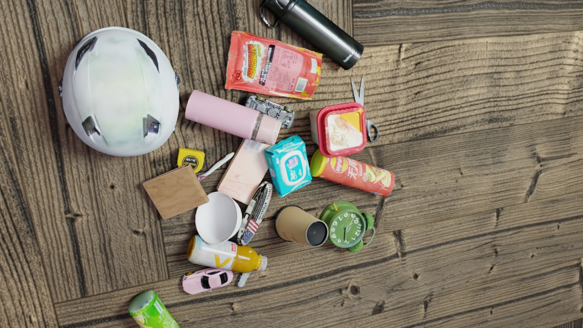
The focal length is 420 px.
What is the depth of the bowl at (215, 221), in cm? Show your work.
Opposite edges: (217, 191), (217, 244)
Physical size parallel to the image plane ≈ 12.2 cm
Apparent size = 244 − 191 = 53 px
Distance from the camera = focal length × physical size ÷ apparent size = 420 × 12.2 ÷ 53 = 96.7 cm
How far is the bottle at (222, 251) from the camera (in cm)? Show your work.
Opposite edges: (187, 247), (267, 262)
Physical size parallel to the image plane ≈ 19.3 cm
Apparent size = √((267 − 187)² + (262 − 247)²) = 81 px
Distance from the camera = focal length × physical size ÷ apparent size = 420 × 19.3 ÷ 81 = 100.1 cm
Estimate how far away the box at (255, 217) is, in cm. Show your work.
Opposite edges: (270, 182), (239, 244)
Physical size parallel to the image plane ≈ 16.4 cm
Apparent size = √((270 − 239)² + (244 − 182)²) = 69 px
Distance from the camera = focal length × physical size ÷ apparent size = 420 × 16.4 ÷ 69 = 99.8 cm
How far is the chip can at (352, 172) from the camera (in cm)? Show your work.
Opposite edges: (310, 161), (394, 185)
Physical size parallel to the image plane ≈ 21.7 cm
Apparent size = √((394 − 310)² + (185 − 161)²) = 87 px
Distance from the camera = focal length × physical size ÷ apparent size = 420 × 21.7 ÷ 87 = 104.8 cm
